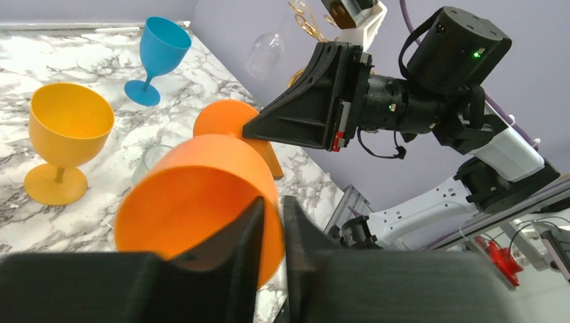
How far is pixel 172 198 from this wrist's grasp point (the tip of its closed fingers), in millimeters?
53

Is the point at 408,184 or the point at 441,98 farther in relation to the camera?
the point at 408,184

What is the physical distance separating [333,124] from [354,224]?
1.275 ft

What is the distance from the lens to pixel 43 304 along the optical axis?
0.099 ft

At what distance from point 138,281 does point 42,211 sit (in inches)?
19.51

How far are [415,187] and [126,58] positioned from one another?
83.9 cm

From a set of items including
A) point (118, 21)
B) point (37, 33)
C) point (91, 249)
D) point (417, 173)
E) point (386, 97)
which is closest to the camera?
point (386, 97)

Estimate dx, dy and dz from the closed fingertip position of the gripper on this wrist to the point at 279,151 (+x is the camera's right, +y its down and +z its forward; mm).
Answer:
(-15, -58, 683)

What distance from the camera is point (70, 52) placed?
58.4 cm

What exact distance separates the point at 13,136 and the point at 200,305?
0.557 m

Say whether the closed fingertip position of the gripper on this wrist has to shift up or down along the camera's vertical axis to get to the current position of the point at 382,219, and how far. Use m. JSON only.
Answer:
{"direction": "down", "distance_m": 0.092}

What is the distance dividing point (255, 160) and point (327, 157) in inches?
31.40

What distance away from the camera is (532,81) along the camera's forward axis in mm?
649

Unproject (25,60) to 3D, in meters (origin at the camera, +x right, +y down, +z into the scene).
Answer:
(-0.469, -0.185, 0.514)

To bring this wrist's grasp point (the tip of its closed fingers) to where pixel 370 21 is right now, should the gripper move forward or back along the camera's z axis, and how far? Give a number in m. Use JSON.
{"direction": "forward", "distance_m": 0.115}

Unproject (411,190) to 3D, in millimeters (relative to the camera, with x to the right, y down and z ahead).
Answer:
(373, 76, 873)

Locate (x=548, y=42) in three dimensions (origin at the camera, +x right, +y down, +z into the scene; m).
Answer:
(0.554, -0.260, 0.612)

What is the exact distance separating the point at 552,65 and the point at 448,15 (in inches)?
22.97

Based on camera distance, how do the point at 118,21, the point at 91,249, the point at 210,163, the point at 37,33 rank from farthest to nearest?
the point at 118,21
the point at 37,33
the point at 91,249
the point at 210,163

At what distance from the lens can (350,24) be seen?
0.274 metres

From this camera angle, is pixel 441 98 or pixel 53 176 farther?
pixel 53 176

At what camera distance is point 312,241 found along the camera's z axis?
0.283 ft

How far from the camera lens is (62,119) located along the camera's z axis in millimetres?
359

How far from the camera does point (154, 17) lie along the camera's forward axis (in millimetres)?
539

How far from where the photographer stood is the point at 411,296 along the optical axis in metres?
0.031

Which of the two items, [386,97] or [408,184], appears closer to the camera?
[386,97]

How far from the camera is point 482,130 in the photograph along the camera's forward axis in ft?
1.022
